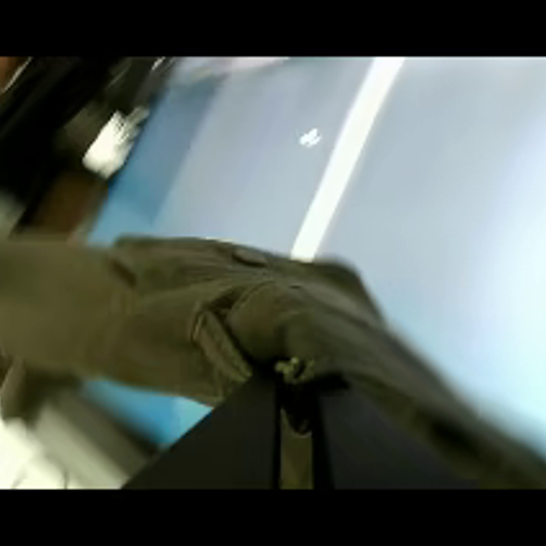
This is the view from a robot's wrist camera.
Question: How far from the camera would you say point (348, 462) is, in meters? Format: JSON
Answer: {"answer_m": 0.109}

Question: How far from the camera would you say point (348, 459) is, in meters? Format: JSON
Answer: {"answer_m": 0.109}

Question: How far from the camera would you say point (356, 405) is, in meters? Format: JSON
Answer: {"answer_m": 0.131}

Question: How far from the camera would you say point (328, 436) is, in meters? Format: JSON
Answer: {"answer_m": 0.126}

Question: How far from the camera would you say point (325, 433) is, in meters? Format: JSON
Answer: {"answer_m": 0.128}

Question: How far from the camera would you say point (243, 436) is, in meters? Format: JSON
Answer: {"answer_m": 0.114}

